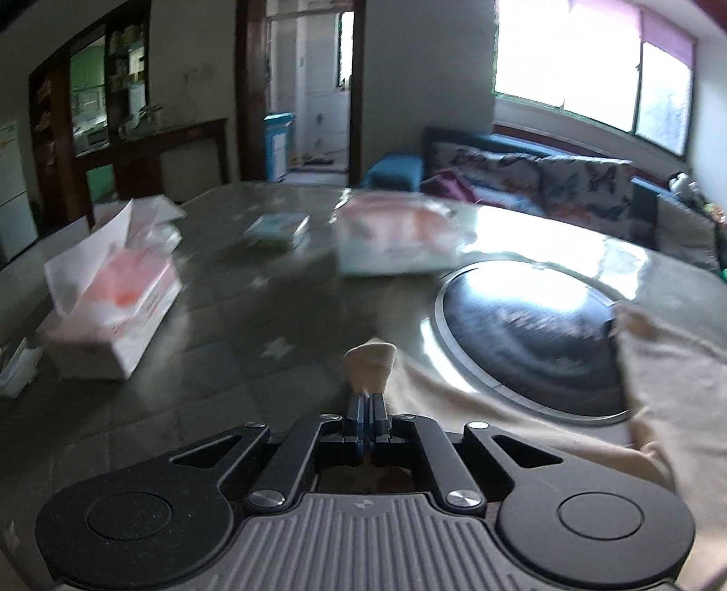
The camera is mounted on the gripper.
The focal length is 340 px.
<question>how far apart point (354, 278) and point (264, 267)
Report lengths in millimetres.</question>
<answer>A string stretched from point (354, 278) to point (264, 267) would measure 96 mm.</answer>
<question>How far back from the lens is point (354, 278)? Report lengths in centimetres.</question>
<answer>Looking through the camera, point (354, 278) is about 33.5 cm away.</answer>
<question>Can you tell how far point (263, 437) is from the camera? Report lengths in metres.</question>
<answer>The camera sees point (263, 437) at a depth of 0.090 m.</answer>
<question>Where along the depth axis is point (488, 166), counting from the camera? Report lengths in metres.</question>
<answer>Looking through the camera, point (488, 166) is about 1.565 m away.</answer>
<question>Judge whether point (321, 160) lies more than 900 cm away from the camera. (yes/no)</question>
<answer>No.</answer>
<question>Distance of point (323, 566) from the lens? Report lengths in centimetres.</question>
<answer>Point (323, 566) sits 4.5 cm from the camera.</answer>
